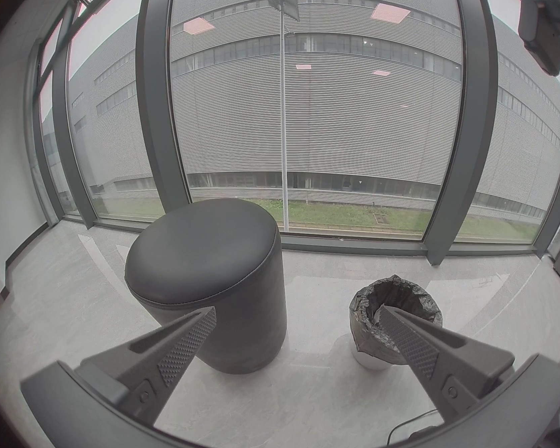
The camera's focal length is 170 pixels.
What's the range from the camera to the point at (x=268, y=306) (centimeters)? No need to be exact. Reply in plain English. Looks like 32 centimeters.
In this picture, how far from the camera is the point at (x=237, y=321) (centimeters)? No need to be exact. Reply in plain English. 26 centimeters, roughly.
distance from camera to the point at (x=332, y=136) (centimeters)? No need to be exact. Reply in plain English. Roughly 68 centimeters from the viewpoint.
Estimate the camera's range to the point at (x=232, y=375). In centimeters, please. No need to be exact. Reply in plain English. It's about 44 centimeters away.
